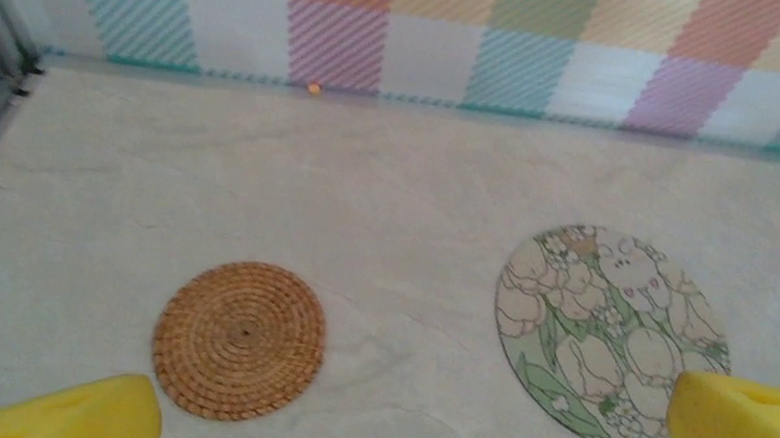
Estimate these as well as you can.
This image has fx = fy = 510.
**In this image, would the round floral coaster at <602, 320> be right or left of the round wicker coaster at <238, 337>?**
right

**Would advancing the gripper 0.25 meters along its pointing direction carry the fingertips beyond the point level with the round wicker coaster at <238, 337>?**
yes

